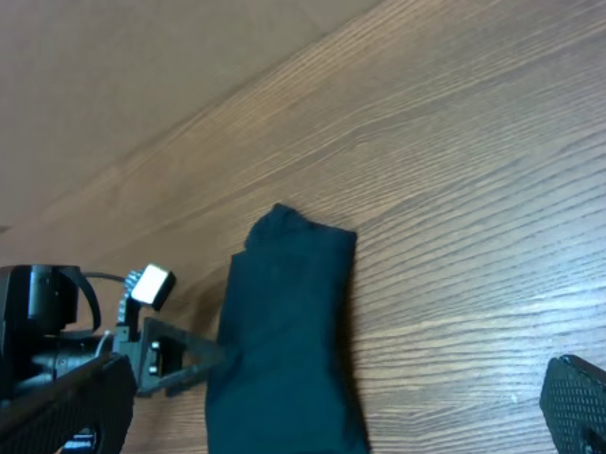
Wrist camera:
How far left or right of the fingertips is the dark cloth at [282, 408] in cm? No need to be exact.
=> Left: 5 centimetres.
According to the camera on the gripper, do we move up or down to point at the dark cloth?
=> Down.
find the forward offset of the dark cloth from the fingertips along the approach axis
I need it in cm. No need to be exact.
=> ~23 centimetres.
